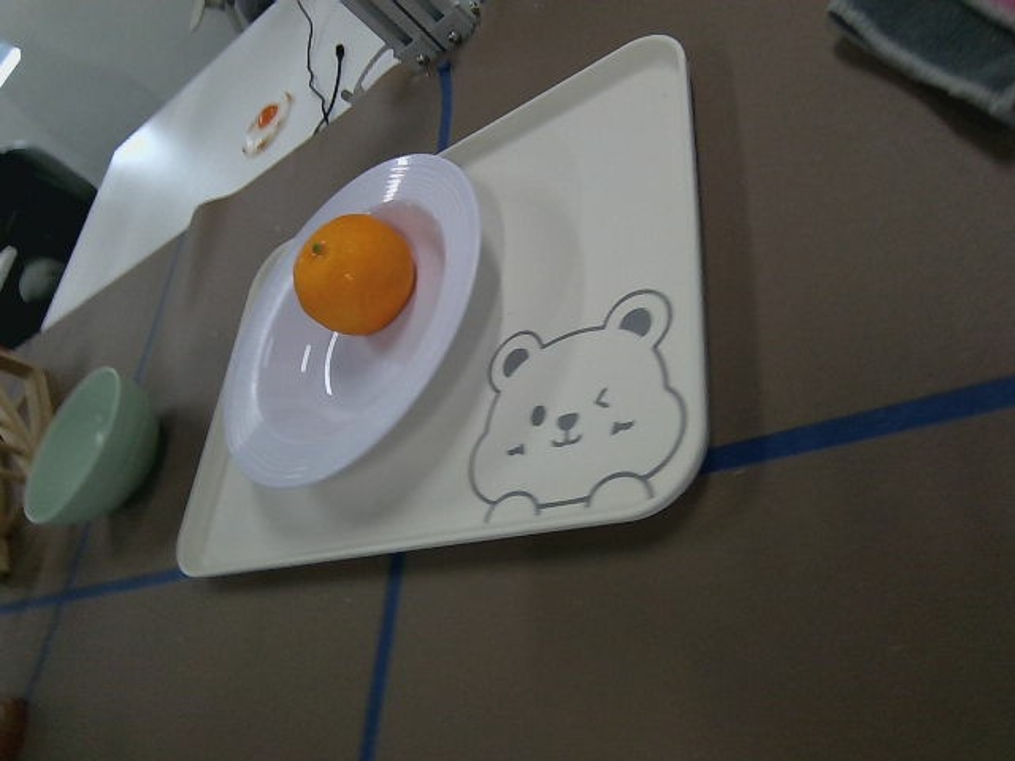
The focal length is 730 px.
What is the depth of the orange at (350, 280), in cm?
42.3
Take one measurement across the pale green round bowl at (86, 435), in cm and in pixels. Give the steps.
Actual size ~ 11.8 cm
Opposite edges: (56, 522), (135, 384)
Size in pixels = sqrt((135 - 56)**2 + (522 - 384)**2) = 159 px
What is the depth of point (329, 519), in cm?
44.1
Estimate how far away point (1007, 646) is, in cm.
20.7
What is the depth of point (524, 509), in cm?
34.4
